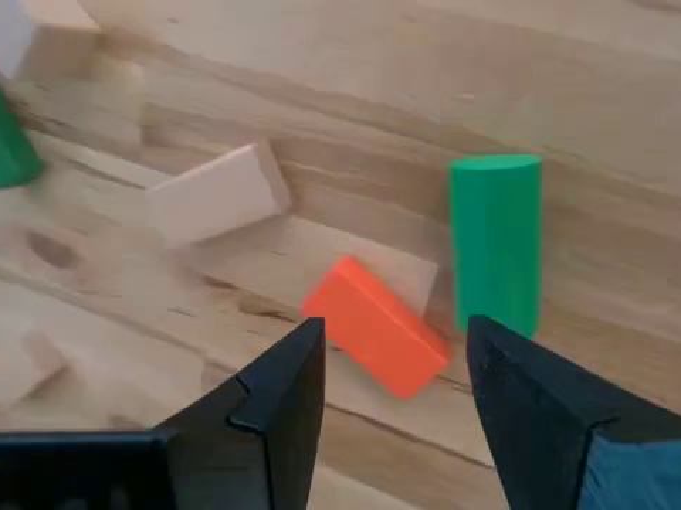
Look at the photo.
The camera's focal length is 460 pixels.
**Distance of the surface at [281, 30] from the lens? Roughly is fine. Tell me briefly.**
Depth: 17 cm.

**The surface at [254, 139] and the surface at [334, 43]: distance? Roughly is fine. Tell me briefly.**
Somewhere around 5 cm.

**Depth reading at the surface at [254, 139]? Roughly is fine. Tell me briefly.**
Depth: 19 cm.

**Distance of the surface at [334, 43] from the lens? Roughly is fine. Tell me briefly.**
Maybe 17 cm.

